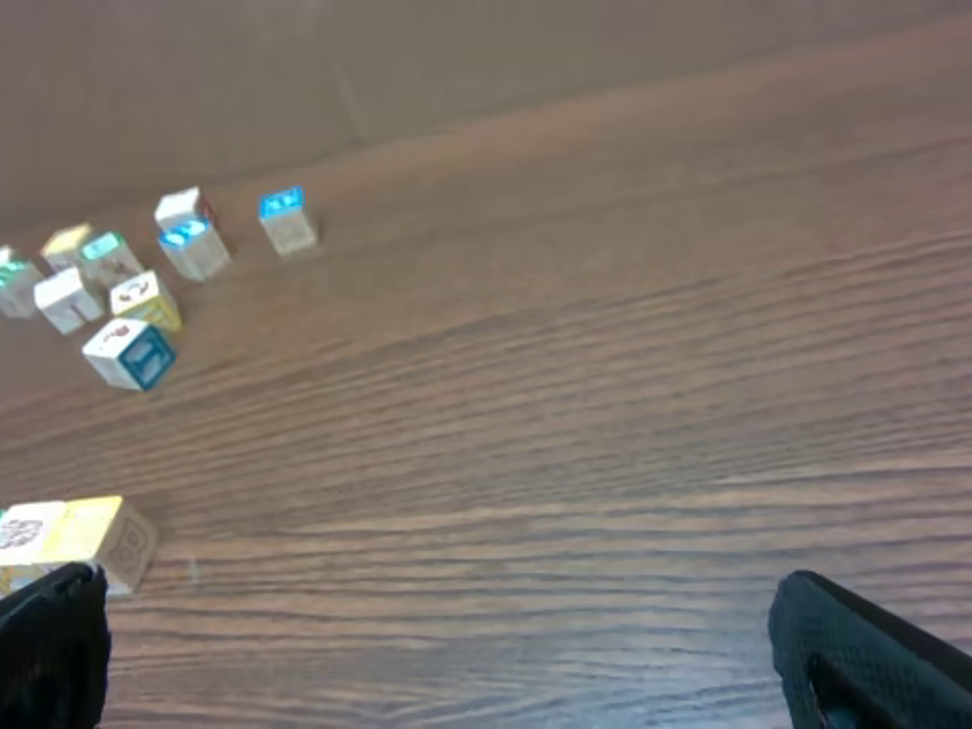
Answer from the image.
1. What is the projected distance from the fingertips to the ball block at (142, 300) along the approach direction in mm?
306 millimetres
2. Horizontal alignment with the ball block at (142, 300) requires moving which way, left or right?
Left
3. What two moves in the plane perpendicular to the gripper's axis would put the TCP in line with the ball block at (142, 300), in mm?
195 millimetres left / 61 millimetres down
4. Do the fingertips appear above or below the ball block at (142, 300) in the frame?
Below
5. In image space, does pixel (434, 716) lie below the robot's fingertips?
Yes
